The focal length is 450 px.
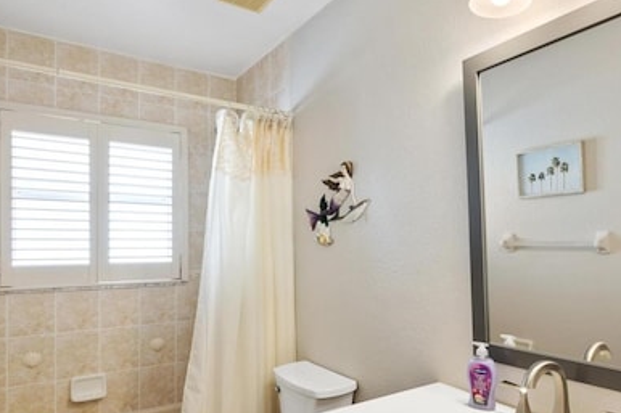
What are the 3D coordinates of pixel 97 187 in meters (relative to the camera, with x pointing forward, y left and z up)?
(2.70, 1.17, 0.09)

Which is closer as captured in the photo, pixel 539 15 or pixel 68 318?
pixel 539 15

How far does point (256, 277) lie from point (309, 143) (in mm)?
710

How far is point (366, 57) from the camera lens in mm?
1899

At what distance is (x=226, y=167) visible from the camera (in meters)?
2.27

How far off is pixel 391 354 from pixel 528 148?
90 cm

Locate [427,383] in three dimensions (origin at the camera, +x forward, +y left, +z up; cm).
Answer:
(147, -41, -62)

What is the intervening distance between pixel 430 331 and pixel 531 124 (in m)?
0.74

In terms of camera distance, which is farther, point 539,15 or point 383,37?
point 383,37

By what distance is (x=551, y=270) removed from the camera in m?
1.14

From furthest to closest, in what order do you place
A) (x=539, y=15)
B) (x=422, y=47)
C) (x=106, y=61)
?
(x=106, y=61) → (x=422, y=47) → (x=539, y=15)

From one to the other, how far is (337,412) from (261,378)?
102 centimetres

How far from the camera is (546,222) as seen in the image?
115 cm

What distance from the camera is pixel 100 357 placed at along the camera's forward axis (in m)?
2.63

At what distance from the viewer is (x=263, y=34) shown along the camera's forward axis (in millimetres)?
2533

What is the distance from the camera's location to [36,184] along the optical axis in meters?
2.57

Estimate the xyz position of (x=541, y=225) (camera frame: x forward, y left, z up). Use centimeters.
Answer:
(116, -64, -5)

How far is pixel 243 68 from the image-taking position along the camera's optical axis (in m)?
3.02

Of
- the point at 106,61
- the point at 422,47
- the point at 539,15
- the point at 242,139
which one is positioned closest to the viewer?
the point at 539,15

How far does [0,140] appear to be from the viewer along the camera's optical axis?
2528 mm

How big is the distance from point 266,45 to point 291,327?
1567mm

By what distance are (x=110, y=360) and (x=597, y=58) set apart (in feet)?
8.97

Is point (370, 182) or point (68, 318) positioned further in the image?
point (68, 318)
